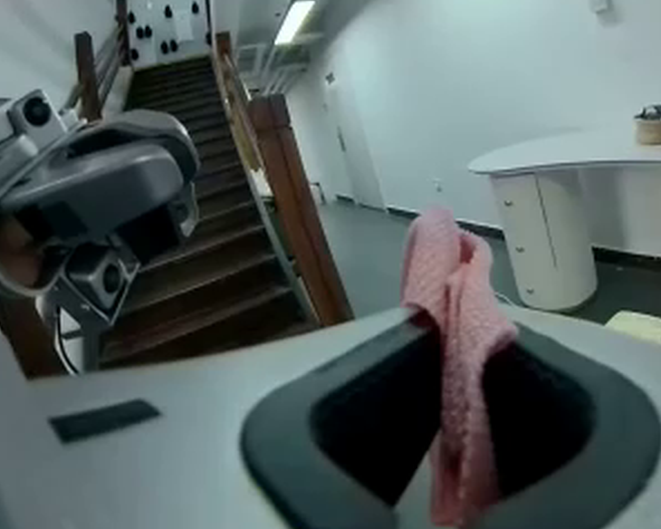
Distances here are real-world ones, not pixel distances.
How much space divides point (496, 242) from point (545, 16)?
158.1 cm

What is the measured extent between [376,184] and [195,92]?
2418 mm

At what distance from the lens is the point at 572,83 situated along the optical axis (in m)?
1.13

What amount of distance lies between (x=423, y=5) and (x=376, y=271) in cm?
204.2

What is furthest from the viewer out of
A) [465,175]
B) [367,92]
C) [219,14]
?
[367,92]

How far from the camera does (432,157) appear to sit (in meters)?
2.58

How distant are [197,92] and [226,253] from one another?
250.5 cm

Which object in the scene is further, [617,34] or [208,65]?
[208,65]

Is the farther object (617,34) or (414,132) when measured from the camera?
(414,132)

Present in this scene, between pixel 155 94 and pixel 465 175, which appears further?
pixel 155 94

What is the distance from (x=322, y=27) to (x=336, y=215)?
98.79 inches

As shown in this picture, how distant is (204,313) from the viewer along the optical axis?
2100 mm

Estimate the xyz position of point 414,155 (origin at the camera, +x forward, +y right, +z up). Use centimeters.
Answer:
(283.1, 71.4, 95.1)

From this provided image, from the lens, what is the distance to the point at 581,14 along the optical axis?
2.937 ft

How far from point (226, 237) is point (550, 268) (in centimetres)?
195.5

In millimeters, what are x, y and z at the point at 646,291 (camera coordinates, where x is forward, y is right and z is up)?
(1154, 1384, -255)

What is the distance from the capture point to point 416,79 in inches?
90.58

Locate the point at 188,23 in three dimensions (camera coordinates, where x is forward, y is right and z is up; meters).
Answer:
(5.961, -3.328, 4.541)

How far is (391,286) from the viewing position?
233.6cm

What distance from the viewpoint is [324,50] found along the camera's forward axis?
12.549ft

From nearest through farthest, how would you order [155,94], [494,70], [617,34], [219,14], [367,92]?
[617,34] → [494,70] → [219,14] → [367,92] → [155,94]

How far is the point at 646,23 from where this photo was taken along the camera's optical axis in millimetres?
665

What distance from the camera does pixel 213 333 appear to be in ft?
6.57
